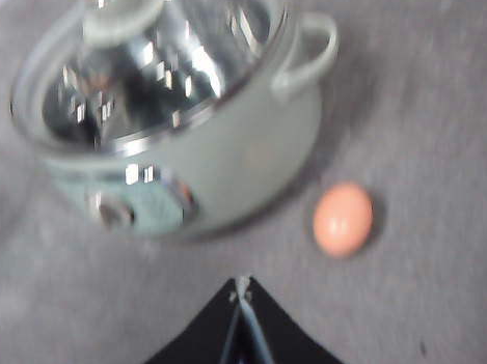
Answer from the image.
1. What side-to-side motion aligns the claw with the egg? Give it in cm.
Right 7.5 centimetres.
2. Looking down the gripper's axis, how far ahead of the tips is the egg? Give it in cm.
Roughly 20.0 centimetres.
